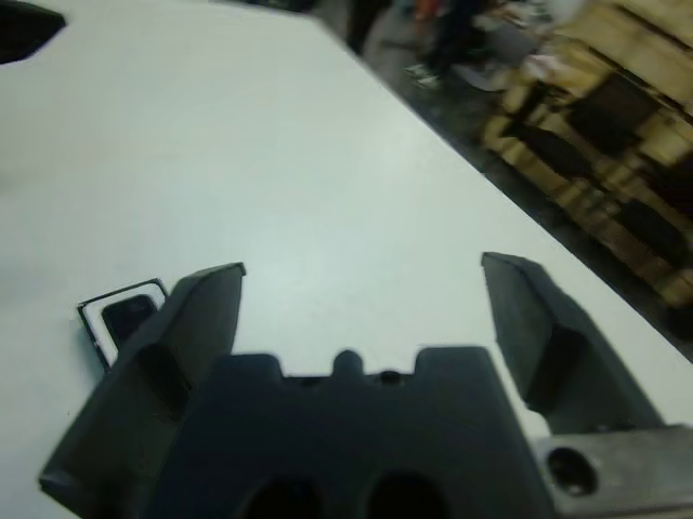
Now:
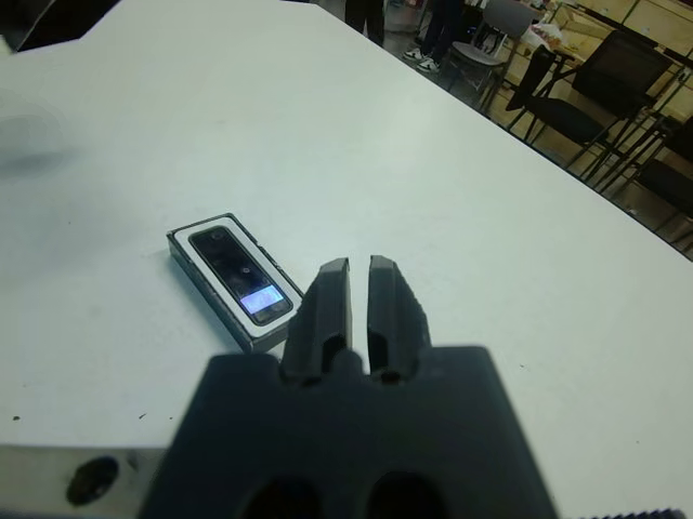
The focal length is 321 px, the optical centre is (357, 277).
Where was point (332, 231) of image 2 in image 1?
[280, 293]
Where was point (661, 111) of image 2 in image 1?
[647, 153]
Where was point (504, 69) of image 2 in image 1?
[500, 96]
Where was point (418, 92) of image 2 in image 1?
[402, 128]
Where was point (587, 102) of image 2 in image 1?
[577, 137]
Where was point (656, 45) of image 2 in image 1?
[649, 88]
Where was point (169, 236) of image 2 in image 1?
[79, 308]
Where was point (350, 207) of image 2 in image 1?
[305, 262]
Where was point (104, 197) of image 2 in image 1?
[23, 246]
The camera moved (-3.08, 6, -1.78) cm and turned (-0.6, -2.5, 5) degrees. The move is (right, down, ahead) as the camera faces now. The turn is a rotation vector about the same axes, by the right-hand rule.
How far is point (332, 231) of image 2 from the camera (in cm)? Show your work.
In image 1: (280, 293)
Lens distortion: small
Corrected for the turn = (280, 293) rotated by (0.6, 2.5, -5) degrees = (296, 295)
Disparity in y = 295 − 231 = 64 px
Pixels from centre = 295 − 277 = 18 px
Depth = (focal length × move down − pixels from centre × move ahead) / disparity = (321 × 6 − 18 × (-1.78)) / 64 = (1926 − (-32.04)) / 64 = 1958.04 / 64 = 30.6 cm
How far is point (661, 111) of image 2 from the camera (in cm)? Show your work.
In image 1: (647, 153)
Lens distortion: too large to triangulate
Depth by eye ≈ 193.7 cm
